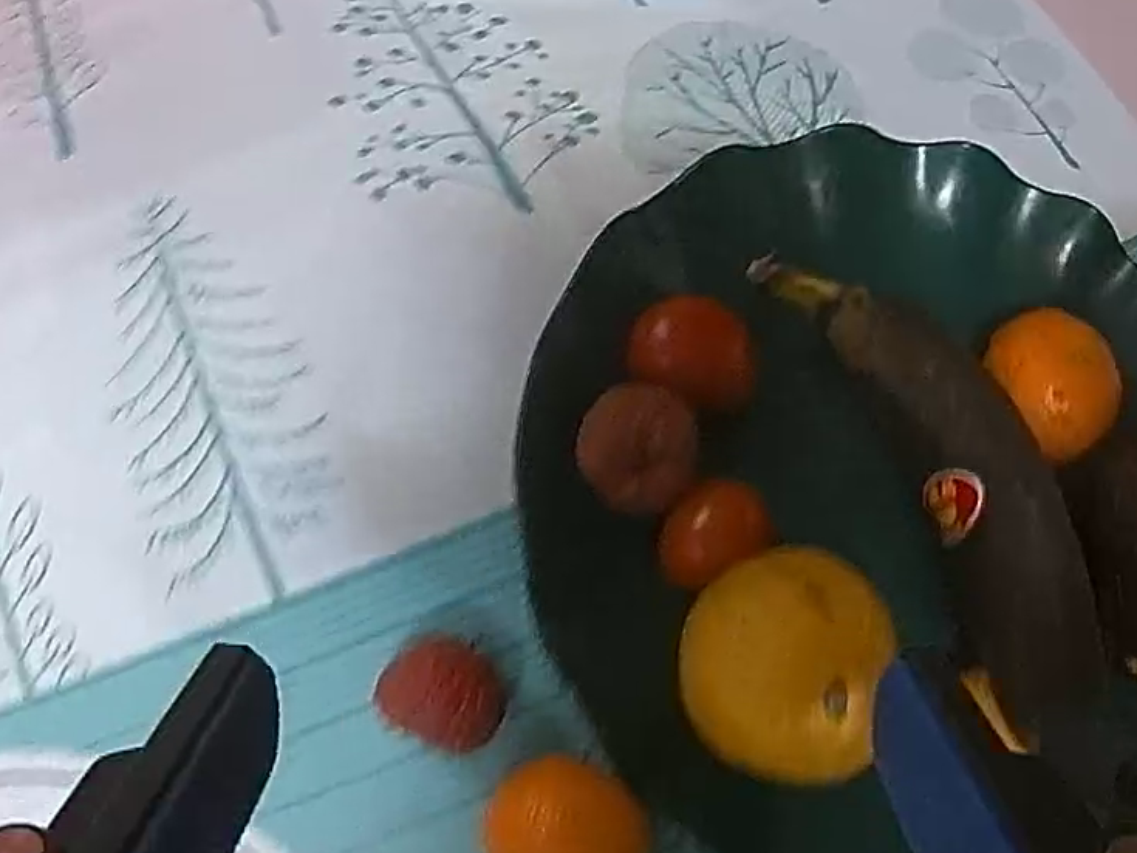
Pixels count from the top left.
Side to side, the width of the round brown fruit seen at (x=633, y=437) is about three centimetres.
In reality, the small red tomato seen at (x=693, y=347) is three centimetres wide.
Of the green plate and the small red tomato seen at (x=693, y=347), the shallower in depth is the small red tomato.
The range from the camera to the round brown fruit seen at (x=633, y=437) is twenty-three centimetres.
